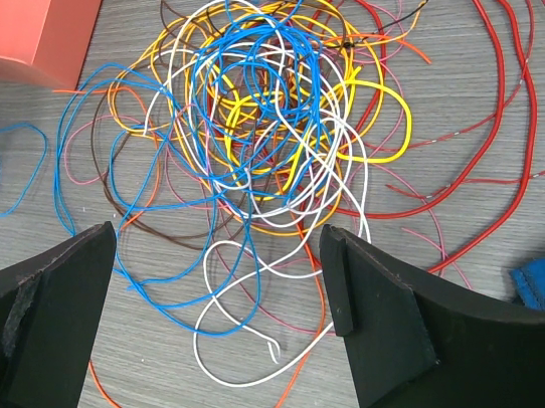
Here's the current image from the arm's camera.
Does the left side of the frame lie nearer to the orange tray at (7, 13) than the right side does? yes
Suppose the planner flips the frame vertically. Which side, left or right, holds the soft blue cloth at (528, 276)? right
